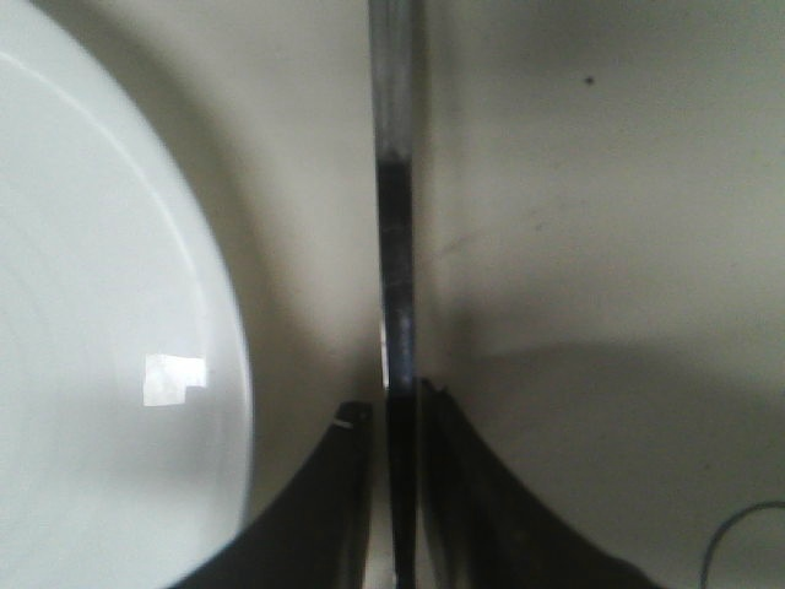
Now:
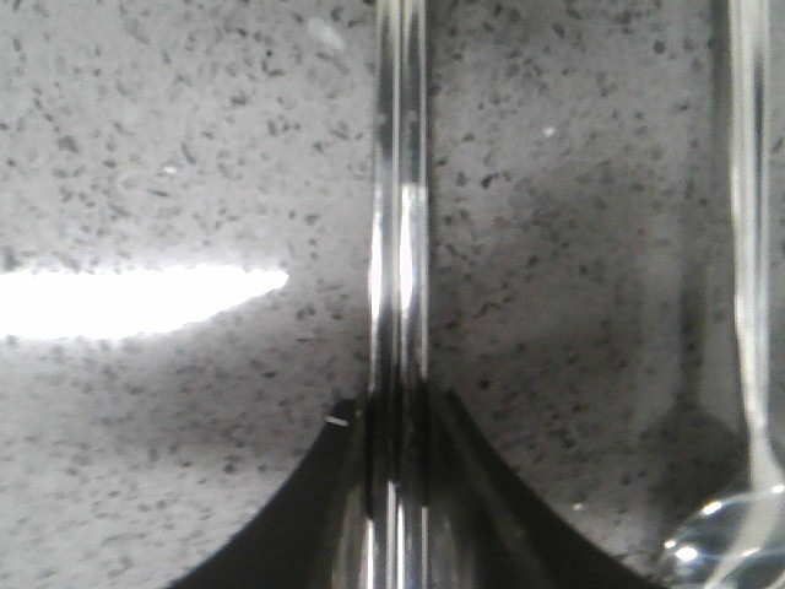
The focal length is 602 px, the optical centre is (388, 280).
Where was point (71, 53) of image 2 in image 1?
out of view
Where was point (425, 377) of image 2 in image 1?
moved
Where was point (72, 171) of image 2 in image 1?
out of view
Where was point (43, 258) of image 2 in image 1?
out of view
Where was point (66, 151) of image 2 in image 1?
out of view
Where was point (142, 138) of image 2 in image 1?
out of view
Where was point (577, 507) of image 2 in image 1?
out of view
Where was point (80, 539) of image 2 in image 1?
out of view
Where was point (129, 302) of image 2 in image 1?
out of view
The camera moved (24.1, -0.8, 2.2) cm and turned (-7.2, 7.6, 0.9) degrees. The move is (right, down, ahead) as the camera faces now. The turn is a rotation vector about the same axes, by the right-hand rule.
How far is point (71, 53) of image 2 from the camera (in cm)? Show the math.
Same point in image 1: out of view, so can't triangulate
Depth by eye ≈ 10.7 cm
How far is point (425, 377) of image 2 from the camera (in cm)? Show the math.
Same point in image 1: it moved, so can't triangulate
Depth by eye ≈ 12.2 cm
